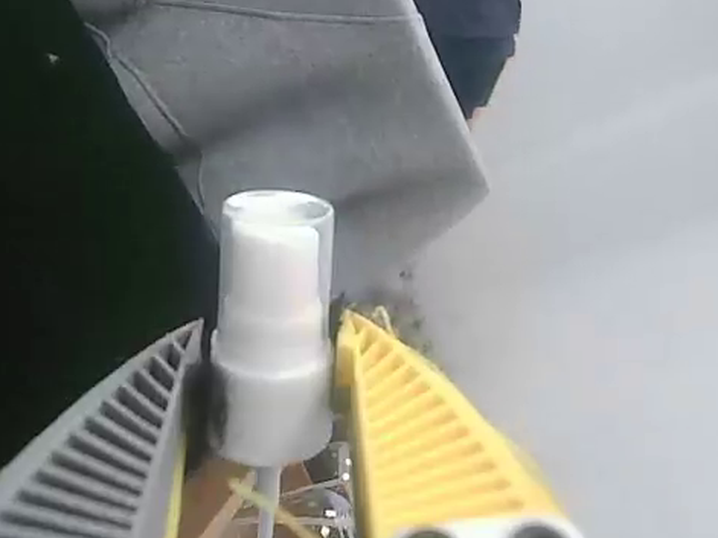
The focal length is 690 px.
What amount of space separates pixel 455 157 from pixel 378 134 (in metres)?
0.08

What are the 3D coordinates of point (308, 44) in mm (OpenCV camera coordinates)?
(-44, -199, 603)

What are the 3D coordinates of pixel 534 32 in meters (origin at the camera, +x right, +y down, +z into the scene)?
(0.502, -0.679, 2.001)

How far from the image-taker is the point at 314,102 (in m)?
0.64

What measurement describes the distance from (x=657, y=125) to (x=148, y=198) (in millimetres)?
1701

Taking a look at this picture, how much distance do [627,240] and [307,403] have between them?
1.63 meters

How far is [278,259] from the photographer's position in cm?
12.0

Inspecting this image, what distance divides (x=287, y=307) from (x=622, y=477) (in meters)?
1.11

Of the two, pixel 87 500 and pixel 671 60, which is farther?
pixel 671 60

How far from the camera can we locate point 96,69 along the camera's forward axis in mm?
462

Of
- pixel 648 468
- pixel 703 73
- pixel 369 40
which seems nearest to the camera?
pixel 369 40

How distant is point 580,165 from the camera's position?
1.88 metres

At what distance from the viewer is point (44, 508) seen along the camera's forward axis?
82 mm

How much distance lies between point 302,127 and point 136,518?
59.4 centimetres

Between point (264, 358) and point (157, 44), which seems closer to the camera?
point (264, 358)

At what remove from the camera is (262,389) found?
0.12 metres

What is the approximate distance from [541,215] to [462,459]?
70.37 inches

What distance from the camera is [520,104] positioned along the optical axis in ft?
6.63

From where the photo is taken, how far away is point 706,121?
1.81 meters

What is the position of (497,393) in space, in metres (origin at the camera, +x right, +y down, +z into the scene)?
(0.272, 0.245, 1.406)

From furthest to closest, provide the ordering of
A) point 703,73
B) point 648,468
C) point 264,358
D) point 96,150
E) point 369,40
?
1. point 703,73
2. point 648,468
3. point 369,40
4. point 96,150
5. point 264,358

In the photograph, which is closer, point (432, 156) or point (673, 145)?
point (432, 156)

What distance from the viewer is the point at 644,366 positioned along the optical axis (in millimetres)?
1291
